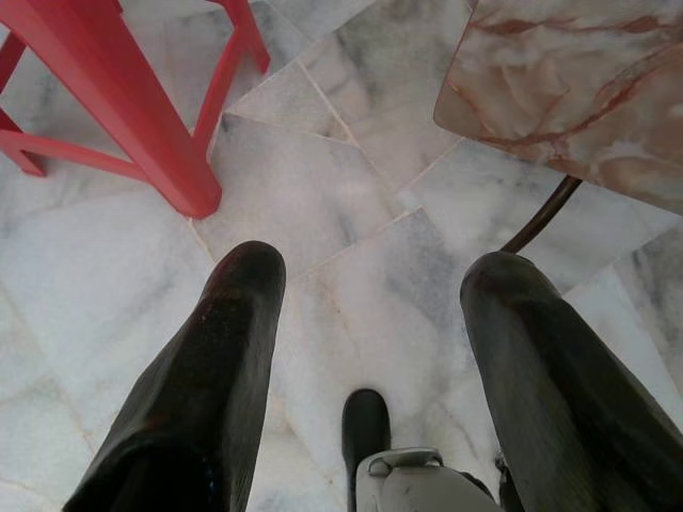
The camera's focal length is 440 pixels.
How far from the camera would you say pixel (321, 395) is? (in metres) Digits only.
0.646
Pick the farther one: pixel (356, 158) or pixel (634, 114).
pixel (356, 158)
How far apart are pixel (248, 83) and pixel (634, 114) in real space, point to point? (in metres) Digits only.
0.610
